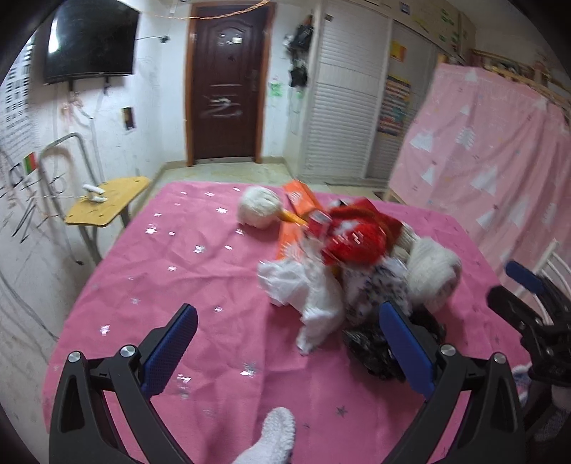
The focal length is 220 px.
Operator: Estimate depth: point (204, 333). Give it in cm. Number only.
Robot: 15.7
Operator: How far would I have to move to get from the point located at (299, 203) to the cream rolled knit located at (432, 275) in a straight line? Give it in cm. Number only.
Robot: 19.1
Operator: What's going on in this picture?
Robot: Black gripper fingers reach over a pink star-patterned surface with a pile of crumpled, mostly fabric-like items, in a room with a brown door, a yellow-seated chair and a wall-mounted screen.
Operator: Report the depth value at the crumpled white tissue located at (303, 285). Give it in cm. Number only.
Robot: 16.7
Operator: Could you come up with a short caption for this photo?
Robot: A colourful heap of soft items waits on a pink star-print cloth.
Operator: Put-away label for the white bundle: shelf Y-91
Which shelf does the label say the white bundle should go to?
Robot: The label says it should go to shelf Y-91.
Operator: Of the two, the black crumpled bag located at (371, 346) and the yellow side table located at (107, 203), which one is farther back?
Robot: yellow side table
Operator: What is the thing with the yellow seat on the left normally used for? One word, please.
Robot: Sitting
